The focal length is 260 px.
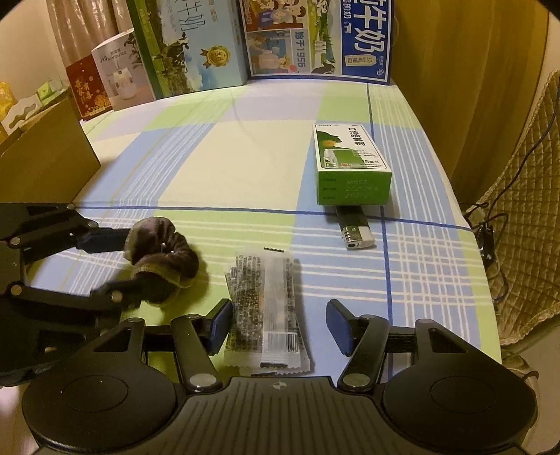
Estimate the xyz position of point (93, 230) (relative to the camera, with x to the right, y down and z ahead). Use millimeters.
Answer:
(-136, -8, 155)

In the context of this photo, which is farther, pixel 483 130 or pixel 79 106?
pixel 483 130

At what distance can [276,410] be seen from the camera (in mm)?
47

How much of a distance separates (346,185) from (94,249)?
0.637 feet

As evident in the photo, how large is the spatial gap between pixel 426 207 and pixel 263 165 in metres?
0.174

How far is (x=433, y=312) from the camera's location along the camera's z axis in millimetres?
158

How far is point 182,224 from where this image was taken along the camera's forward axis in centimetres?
23.2

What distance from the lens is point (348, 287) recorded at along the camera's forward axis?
0.179 meters

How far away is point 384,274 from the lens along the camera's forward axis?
18.2cm

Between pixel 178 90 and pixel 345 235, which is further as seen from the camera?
pixel 178 90

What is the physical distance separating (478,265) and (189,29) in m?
0.560

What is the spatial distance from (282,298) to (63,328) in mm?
118

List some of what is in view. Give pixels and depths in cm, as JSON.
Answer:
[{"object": "table", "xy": [245, 168], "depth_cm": 27.4}]

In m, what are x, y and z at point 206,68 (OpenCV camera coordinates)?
(-0.144, -0.339, 0.414)

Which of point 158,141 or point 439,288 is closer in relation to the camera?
point 439,288

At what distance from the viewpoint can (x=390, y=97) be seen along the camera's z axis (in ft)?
1.221

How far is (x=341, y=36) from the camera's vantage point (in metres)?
0.354

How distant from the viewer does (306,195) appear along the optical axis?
0.239m
